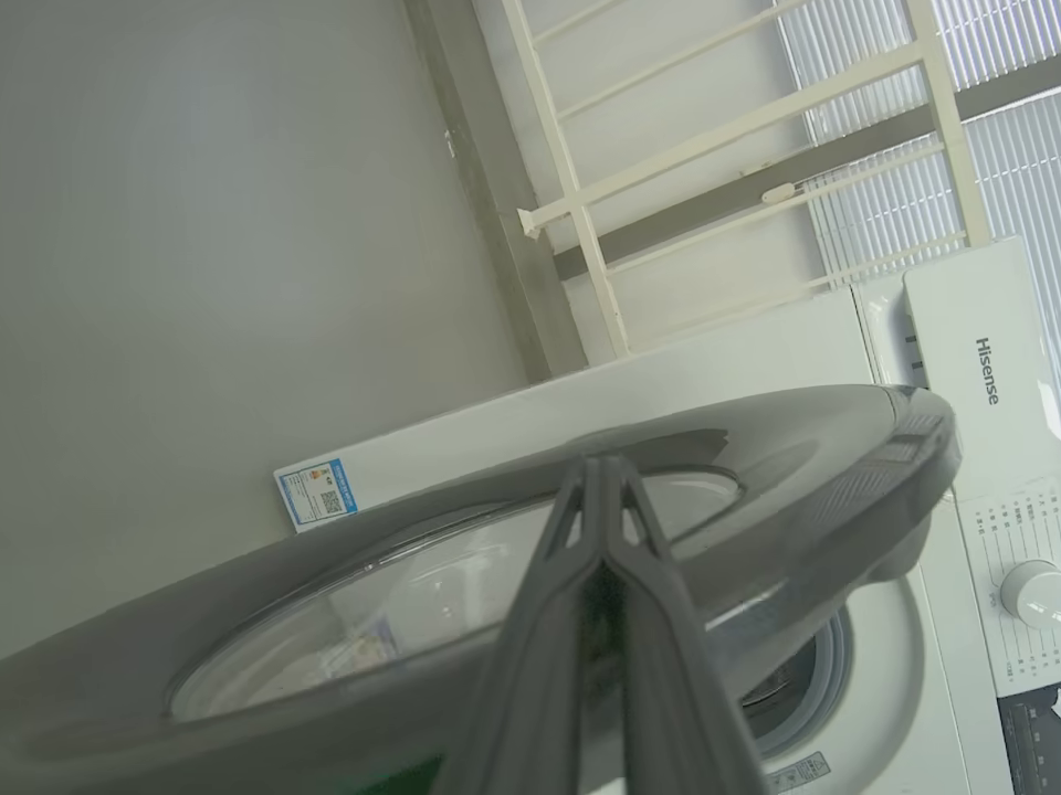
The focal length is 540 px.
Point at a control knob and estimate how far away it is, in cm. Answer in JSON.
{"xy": [1032, 590], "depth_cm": 44.8}
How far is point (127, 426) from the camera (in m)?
0.565
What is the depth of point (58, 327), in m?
0.519
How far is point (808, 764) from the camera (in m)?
0.561
